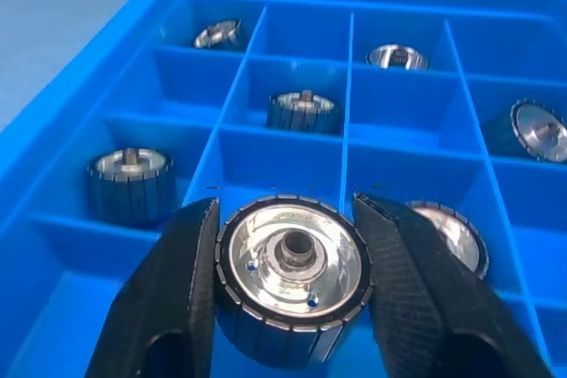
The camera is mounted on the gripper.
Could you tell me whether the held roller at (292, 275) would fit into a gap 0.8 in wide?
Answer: no
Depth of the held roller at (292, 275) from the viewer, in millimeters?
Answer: 89 mm
